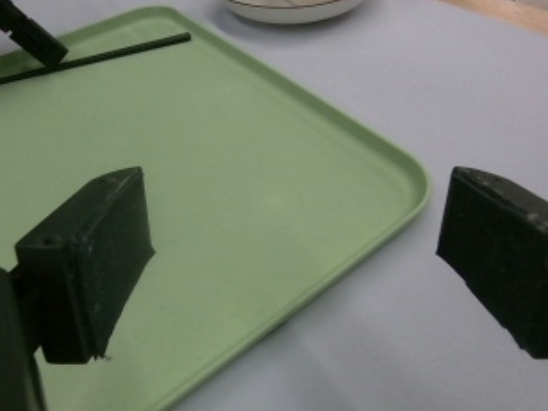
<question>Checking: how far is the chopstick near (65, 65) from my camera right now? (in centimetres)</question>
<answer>The chopstick near (65, 65) sits about 36.2 centimetres away.</answer>
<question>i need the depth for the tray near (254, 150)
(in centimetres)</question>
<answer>26.5 centimetres from the camera.</answer>
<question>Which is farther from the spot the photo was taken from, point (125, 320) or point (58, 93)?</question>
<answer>The more distant is point (58, 93).</answer>
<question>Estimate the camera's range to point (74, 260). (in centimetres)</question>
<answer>Looks like 7.1 centimetres.</answer>
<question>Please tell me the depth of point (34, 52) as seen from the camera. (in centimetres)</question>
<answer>Approximately 34.4 centimetres.</answer>
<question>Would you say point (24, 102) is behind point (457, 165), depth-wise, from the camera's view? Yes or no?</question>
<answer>Yes</answer>
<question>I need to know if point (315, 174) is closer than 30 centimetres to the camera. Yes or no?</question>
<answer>Yes</answer>
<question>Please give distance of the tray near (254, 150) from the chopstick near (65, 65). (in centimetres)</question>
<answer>approx 22.7 centimetres</answer>
